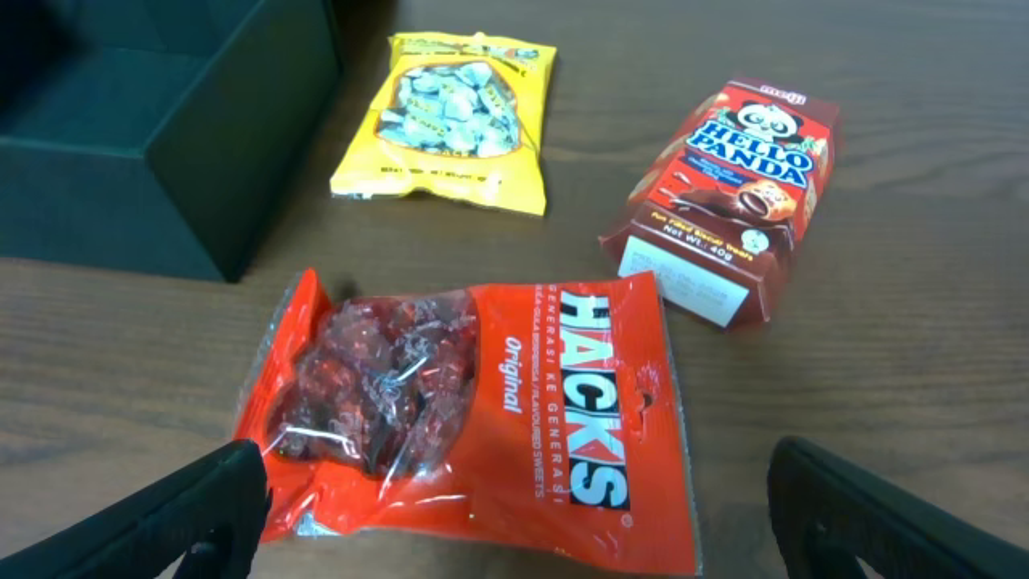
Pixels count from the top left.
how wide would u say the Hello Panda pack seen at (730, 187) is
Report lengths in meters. Roughly 0.075 meters.
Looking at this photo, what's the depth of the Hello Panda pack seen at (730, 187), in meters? 0.236 meters.
